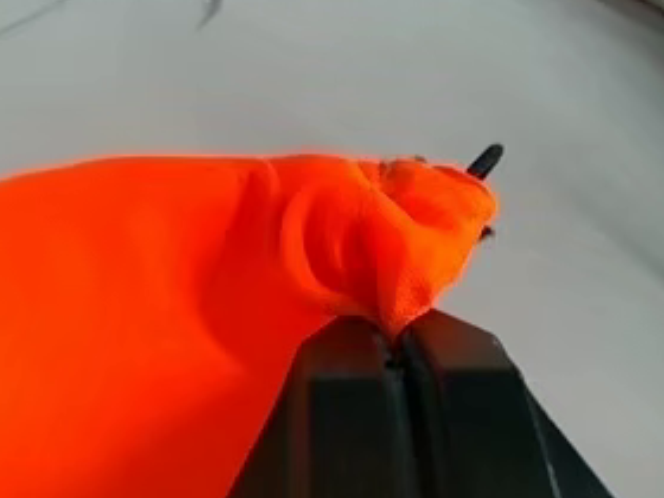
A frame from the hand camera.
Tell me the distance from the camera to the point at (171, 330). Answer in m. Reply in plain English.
0.118m or so.
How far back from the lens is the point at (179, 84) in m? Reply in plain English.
Close to 0.235m.
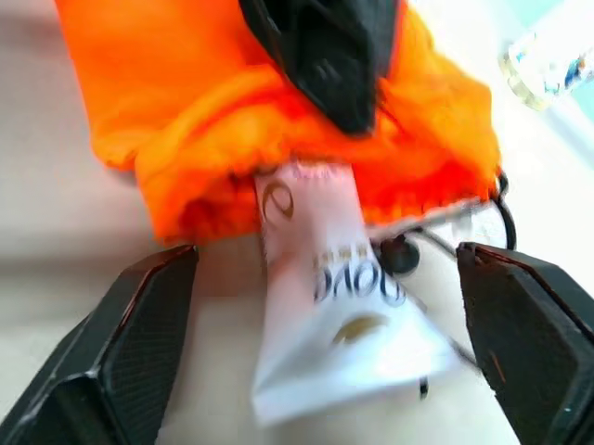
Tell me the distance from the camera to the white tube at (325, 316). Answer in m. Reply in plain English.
0.085m or so.
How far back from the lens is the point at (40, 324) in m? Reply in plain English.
Close to 0.078m.
